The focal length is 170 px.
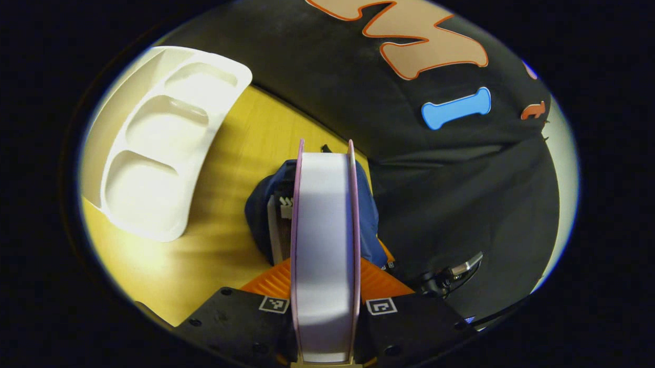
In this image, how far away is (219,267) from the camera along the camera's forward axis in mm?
226

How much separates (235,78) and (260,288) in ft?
0.767

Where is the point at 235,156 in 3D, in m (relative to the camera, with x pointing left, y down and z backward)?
(0.191, -0.066, -0.310)

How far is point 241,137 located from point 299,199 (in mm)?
312

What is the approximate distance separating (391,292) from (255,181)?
1.095ft

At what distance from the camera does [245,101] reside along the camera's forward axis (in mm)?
334

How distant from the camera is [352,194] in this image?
0.103m

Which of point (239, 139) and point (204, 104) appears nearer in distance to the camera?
point (204, 104)

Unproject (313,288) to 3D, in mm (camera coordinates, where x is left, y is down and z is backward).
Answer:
(8, 61, -71)

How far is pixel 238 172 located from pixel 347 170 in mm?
277

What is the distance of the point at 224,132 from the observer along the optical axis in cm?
29.2

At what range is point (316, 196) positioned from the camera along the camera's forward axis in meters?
0.102

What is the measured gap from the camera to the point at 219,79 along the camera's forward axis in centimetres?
13.1

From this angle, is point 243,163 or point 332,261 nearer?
point 332,261

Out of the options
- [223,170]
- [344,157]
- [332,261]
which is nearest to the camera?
[332,261]

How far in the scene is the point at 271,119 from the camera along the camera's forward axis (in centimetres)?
39.8

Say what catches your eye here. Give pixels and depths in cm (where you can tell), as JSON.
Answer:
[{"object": "white bookshelf", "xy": [160, 148]}, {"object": "thick book", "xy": [324, 247], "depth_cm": 8.5}, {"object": "yellow bench", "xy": [229, 169], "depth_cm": 29.3}, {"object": "blue schoolbag", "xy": [257, 210]}]

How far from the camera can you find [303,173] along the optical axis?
110mm
